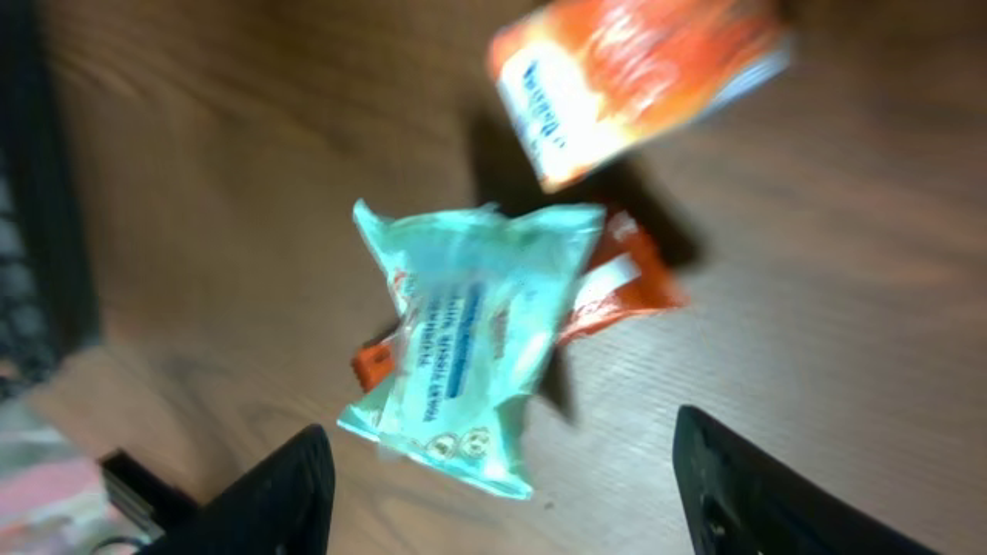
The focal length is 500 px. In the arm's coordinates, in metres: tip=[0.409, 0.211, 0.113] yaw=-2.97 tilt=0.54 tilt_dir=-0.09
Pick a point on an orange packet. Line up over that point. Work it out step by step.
Orange packet: at (628, 287)
Spot straight below the gripper: (631, 305)
Error right in the image ≈ -0.002 m
Error up in the image ≈ 0.005 m
Image right, in the arm's axes = (cos(yaw), sin(yaw)) = (cos(-2.97), sin(-2.97)) = (-0.985, -0.171)
Image up, in the arm's axes = (-sin(yaw), cos(yaw)) = (0.171, -0.985)
Move = error right × image right + error up × image up = -0.002 × (-0.985, -0.171) + 0.005 × (0.171, -0.985) = (0.003, -0.005) m
New position = tip + move = (0.409, 0.211) + (0.003, -0.005) = (0.412, 0.206) m
Distance to move = √(0.003² + (-0.005)²) = 0.006 m
Lined up to begin with (within 0.02 m)? 0.006 < 0.02, so yes
